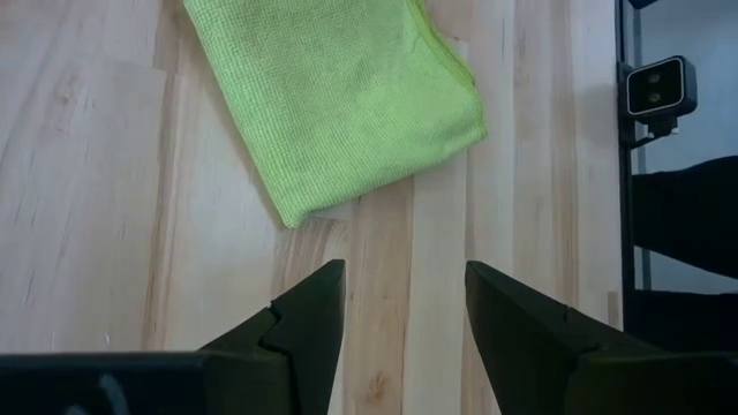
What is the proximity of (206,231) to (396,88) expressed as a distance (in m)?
0.136

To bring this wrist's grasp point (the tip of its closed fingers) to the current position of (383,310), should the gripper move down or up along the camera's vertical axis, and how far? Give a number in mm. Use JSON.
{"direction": "down", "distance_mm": 41}

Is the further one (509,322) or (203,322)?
(203,322)

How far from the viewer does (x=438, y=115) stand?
22.8 centimetres

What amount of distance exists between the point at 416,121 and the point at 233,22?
111 millimetres

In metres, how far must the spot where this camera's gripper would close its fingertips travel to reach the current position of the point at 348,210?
0.115

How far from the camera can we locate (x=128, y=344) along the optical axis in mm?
166

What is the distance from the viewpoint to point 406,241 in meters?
0.237

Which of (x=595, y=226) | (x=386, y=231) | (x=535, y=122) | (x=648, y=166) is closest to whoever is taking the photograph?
(x=386, y=231)

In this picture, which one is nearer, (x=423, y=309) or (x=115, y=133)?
(x=115, y=133)

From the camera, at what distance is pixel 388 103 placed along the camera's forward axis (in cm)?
22.3

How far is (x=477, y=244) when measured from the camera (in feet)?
0.864

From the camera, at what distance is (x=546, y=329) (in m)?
0.065

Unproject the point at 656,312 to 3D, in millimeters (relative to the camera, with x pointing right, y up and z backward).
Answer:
(272, -97, -353)

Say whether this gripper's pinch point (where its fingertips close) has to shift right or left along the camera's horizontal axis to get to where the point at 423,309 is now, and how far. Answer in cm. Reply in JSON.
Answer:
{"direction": "right", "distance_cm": 2.3}

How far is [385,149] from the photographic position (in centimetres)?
21.0

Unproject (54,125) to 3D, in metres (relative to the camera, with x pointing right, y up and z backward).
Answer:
(-0.137, 0.037, -0.160)

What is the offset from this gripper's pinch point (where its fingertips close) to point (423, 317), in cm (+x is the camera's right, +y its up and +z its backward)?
(2.3, -4.9, -12.9)

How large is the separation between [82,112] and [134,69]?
0.030 meters

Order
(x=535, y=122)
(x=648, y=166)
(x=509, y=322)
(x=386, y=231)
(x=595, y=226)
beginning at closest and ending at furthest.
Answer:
(x=509, y=322) → (x=386, y=231) → (x=535, y=122) → (x=595, y=226) → (x=648, y=166)

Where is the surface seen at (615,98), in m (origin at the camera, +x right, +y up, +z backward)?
(0.236, 0.109, -0.358)

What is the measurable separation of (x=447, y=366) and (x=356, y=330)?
0.072m

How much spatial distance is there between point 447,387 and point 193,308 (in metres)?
0.165

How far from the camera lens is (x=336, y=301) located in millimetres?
90

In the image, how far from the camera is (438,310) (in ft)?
0.800

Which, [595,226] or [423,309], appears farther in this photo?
[595,226]

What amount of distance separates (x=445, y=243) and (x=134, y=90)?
19.5 centimetres
